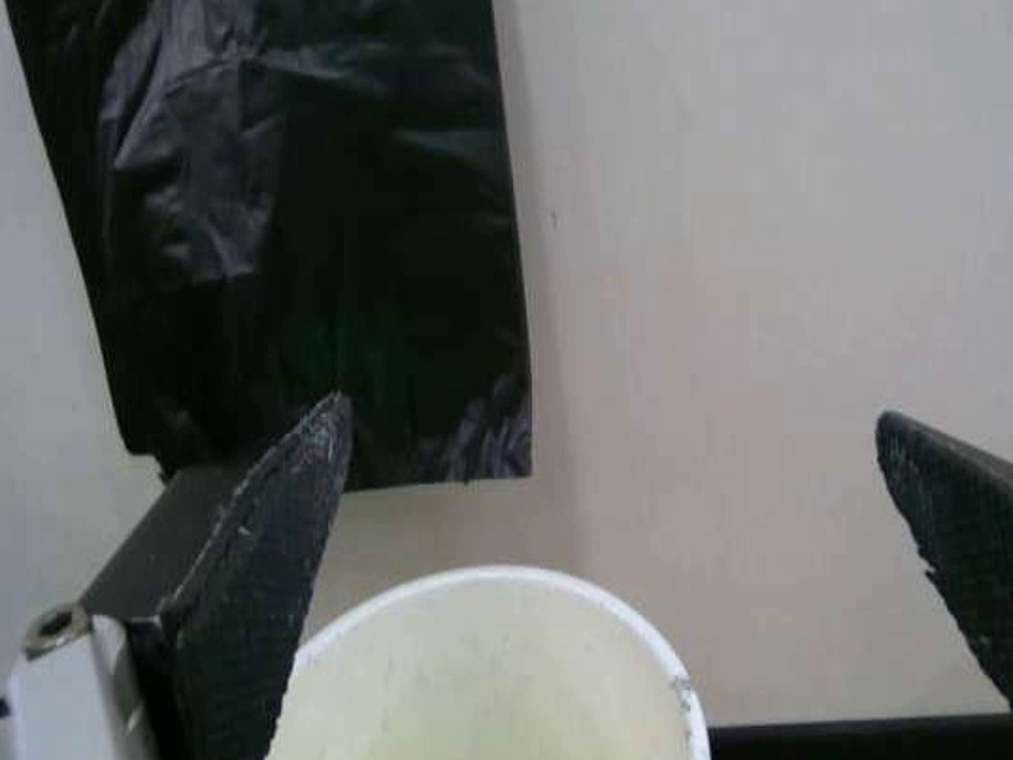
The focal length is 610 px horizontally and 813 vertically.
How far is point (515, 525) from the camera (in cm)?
56.0
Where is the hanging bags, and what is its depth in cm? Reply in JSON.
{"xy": [278, 195], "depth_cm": 43.4}
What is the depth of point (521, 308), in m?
0.445
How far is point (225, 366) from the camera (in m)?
0.479
